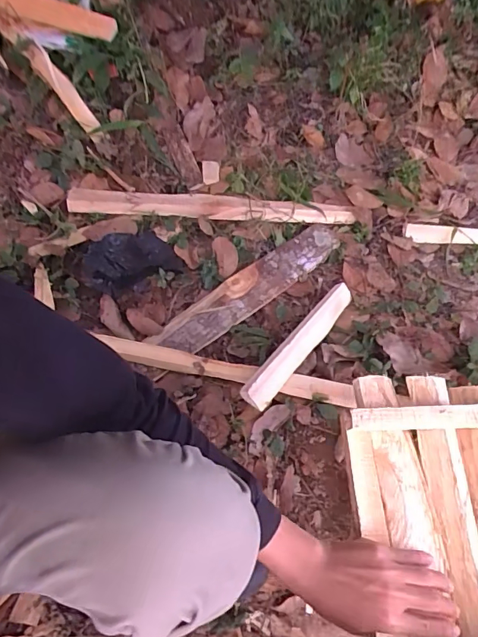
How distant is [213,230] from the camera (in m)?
1.02

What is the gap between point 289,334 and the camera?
88.8cm

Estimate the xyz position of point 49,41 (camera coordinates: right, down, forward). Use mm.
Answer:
(-428, -625, 1026)

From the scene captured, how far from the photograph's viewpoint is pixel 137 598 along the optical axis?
0.26m

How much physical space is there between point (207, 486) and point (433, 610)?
1.064 ft

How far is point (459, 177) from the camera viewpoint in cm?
116.8

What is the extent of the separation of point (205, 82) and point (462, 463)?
1.05m

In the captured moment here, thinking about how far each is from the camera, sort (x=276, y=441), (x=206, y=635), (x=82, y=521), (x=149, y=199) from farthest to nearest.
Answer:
1. (x=149, y=199)
2. (x=276, y=441)
3. (x=206, y=635)
4. (x=82, y=521)

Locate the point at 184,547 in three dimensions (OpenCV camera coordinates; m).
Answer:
(-0.032, 0.134, 0.265)

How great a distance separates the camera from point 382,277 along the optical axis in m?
1.01

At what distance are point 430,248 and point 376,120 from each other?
404mm

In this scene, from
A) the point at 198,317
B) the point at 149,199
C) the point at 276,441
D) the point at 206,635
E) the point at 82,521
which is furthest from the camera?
the point at 149,199

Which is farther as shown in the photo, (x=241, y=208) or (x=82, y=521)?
(x=241, y=208)

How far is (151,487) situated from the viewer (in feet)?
0.92

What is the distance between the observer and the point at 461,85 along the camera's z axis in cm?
125.2

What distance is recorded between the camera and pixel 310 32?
1.19 m

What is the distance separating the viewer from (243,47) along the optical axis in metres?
1.17

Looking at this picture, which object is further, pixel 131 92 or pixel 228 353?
pixel 131 92

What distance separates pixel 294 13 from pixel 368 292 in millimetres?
734

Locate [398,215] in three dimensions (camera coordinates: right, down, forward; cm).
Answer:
(37.7, -24.4, 107.8)

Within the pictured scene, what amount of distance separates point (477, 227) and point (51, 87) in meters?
1.04

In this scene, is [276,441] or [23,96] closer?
[276,441]

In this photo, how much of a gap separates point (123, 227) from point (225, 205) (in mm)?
232
